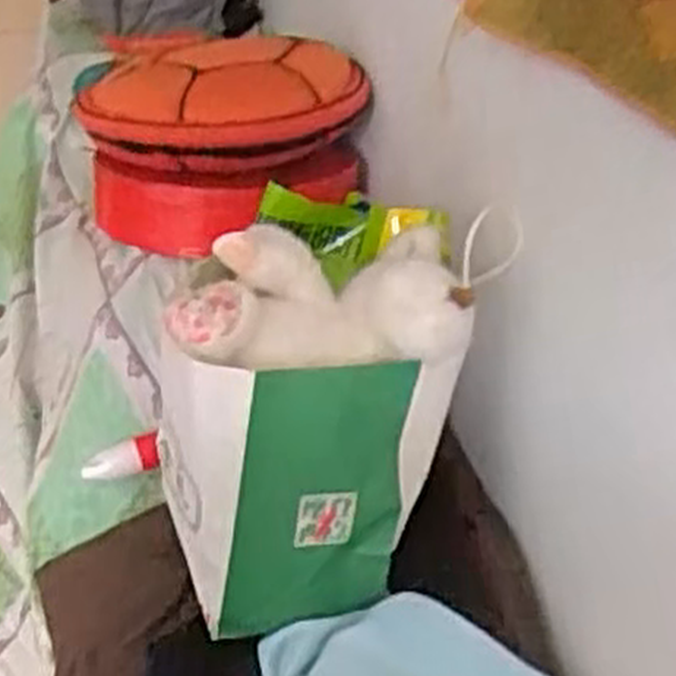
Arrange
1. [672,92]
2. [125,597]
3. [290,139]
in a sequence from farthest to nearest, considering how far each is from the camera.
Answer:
[290,139]
[125,597]
[672,92]

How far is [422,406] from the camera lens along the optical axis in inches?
31.20

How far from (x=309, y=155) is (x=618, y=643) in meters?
0.562

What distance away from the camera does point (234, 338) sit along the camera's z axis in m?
0.746

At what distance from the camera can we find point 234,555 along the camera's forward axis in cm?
79.6

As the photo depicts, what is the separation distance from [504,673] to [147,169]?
24.12 inches

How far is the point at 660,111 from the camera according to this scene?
62.7 cm

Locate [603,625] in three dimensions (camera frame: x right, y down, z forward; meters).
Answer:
(0.168, 0.183, 0.743)

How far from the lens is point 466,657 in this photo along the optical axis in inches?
30.66

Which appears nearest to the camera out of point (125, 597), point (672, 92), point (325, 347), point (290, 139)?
point (672, 92)

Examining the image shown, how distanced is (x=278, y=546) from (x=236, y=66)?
0.561 metres

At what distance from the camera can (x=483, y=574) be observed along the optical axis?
0.885m

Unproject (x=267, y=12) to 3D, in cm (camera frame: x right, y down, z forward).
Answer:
(-10.6, -48.5, 164.2)

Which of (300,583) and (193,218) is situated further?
(193,218)

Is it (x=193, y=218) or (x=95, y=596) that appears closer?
(x=95, y=596)

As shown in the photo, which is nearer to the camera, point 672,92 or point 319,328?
point 672,92

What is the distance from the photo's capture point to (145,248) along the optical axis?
113.6 cm

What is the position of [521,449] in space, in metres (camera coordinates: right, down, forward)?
(0.124, 0.076, 0.782)

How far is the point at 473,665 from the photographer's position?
774 mm

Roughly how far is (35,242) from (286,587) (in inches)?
28.07

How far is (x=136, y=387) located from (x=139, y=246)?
6.84 inches

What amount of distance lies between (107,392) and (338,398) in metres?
0.373

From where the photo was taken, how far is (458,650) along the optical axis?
2.569ft
